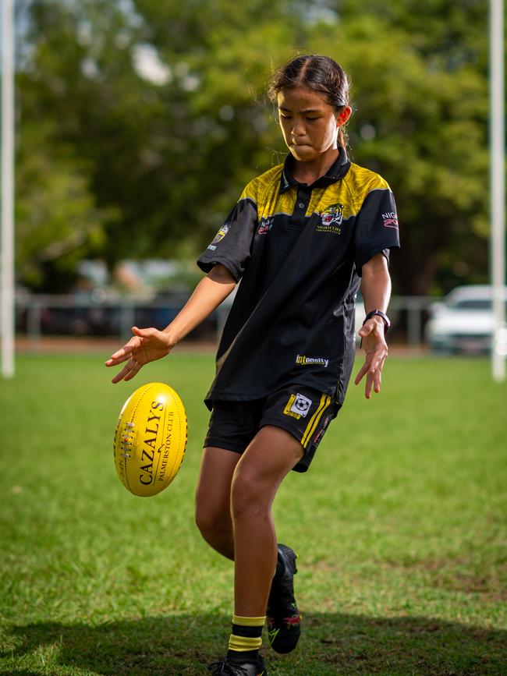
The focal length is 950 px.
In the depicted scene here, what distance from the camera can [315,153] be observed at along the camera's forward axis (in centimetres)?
357

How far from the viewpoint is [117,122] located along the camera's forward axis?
37625 mm

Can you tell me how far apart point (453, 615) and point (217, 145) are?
31.9m

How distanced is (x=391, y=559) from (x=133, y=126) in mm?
33238

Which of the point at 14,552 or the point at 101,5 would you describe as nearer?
the point at 14,552

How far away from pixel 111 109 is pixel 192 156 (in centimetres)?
409

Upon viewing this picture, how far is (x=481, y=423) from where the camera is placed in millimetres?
11695

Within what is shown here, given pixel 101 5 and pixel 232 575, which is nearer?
pixel 232 575

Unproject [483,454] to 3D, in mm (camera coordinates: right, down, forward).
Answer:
(2232, 1133, 9211)

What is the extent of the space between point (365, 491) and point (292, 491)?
0.57m

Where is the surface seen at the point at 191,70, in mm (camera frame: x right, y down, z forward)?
(-2321, -10012, 35594)

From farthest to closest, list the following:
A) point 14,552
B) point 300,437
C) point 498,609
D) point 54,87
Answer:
point 54,87 > point 14,552 > point 498,609 > point 300,437

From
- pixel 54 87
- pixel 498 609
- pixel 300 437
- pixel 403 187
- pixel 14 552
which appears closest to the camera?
pixel 300 437

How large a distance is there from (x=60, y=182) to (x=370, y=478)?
2800 centimetres

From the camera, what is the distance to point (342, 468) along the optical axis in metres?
8.39

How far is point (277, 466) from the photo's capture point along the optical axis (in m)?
3.36

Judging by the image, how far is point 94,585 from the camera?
4.93 metres

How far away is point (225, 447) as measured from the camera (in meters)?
3.58

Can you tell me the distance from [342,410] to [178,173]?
85.5 ft

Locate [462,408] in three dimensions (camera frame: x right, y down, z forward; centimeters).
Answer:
(296, 100, 1345)

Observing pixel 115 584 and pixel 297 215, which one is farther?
pixel 115 584

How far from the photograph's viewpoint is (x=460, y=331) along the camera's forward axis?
2645cm

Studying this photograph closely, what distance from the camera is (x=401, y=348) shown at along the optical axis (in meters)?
31.3
